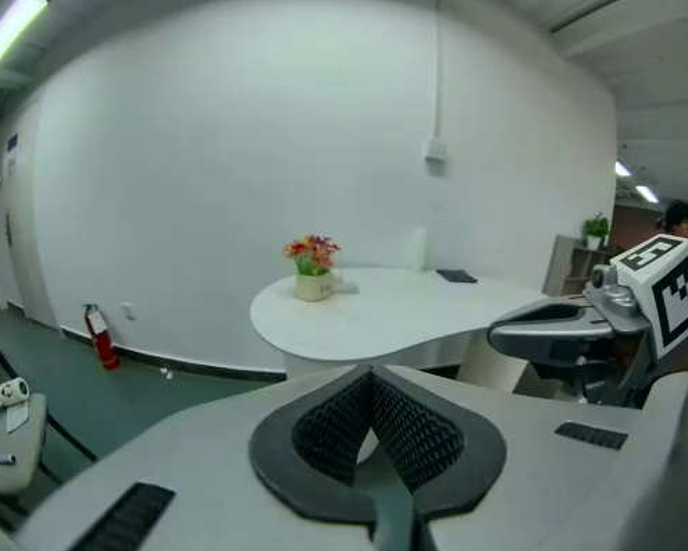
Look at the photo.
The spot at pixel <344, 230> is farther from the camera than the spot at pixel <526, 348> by 792 millimetres.
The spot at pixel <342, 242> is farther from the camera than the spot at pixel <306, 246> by 357 millimetres.
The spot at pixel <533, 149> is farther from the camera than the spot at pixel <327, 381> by 698 millimetres.
